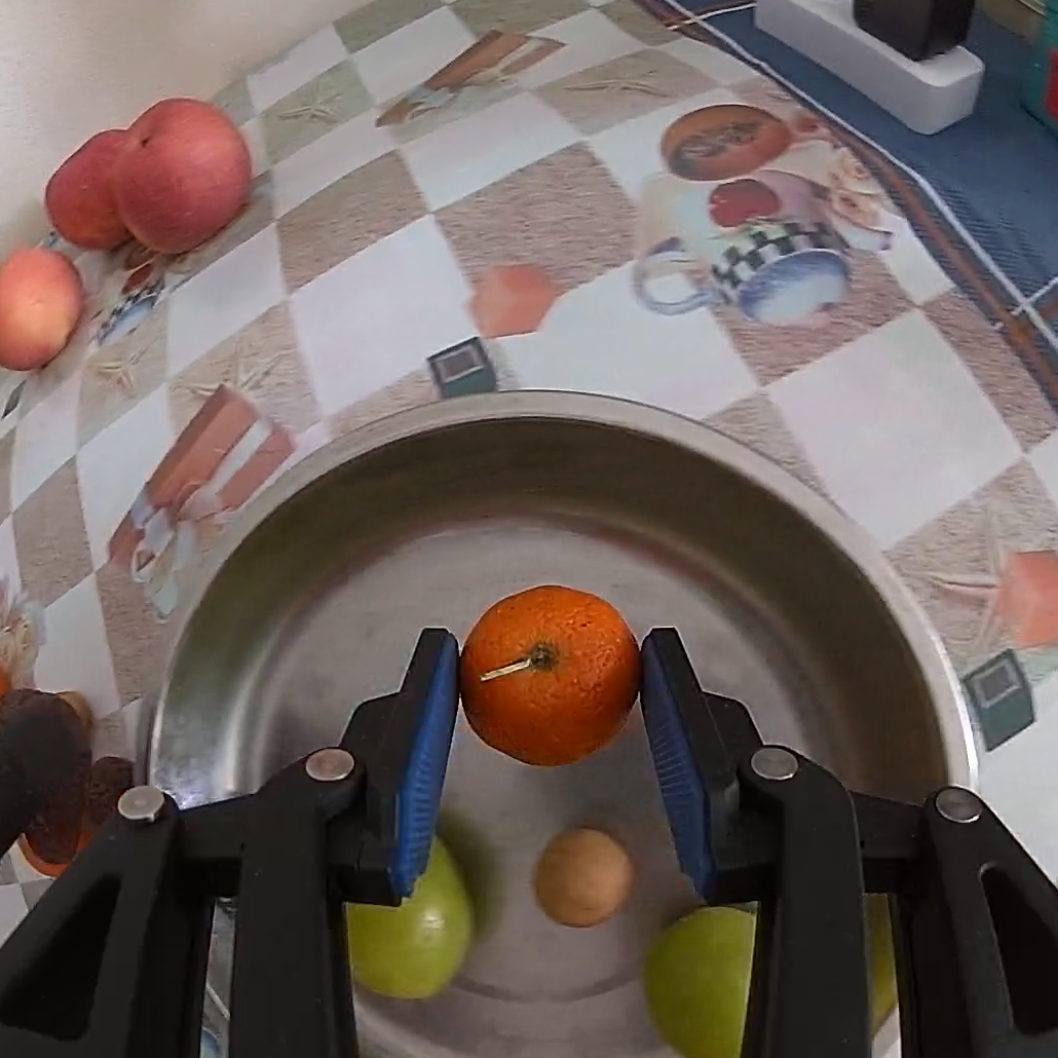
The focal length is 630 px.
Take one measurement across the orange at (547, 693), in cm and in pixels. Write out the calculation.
True span ≈ 3.7 cm
Edge pixels: (538, 767), (561, 585)
Span in the image = √((561 − 538)² + (767 − 585)²) = 183 px
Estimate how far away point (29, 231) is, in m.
0.349
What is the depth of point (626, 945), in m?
0.145
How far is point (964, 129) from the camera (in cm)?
20.9
